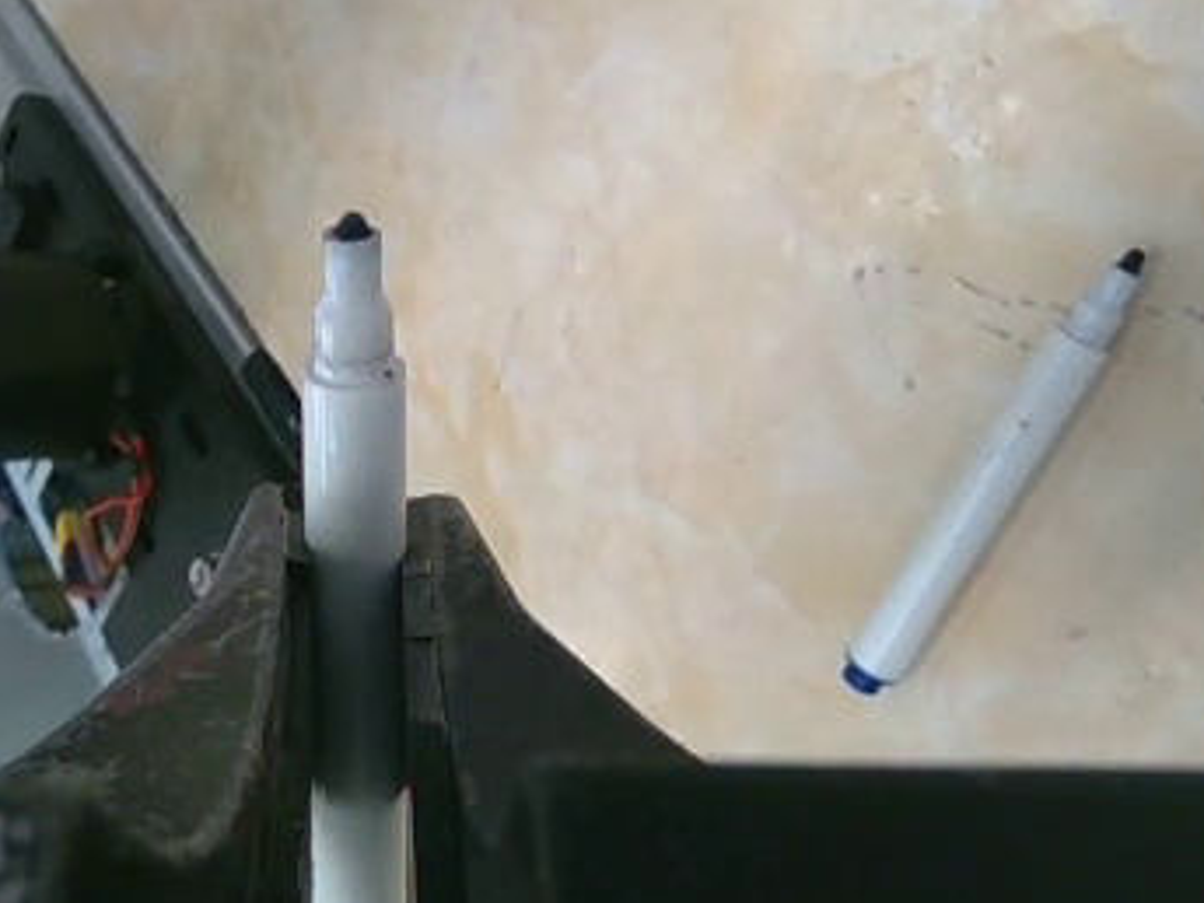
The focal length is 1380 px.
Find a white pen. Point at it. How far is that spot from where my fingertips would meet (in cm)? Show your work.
Where the fingertips would meet: at (381, 527), depth ≈ 14.9 cm
White pen: at (1072, 355), depth ≈ 20.9 cm
Forward = object depth - fingertip depth = 20.9 - 14.9 = 6.0 cm
Right of the fingertips ≈ 10.4 cm
Down from the fingertips ≈ -1.8 cm
Total distance = √(forward² + right² + down²) = √(6.0² + 10.4² + (-1.8)²) = 12.1 cm
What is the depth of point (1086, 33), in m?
0.215
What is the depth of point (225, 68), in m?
0.390
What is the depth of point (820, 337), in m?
0.250
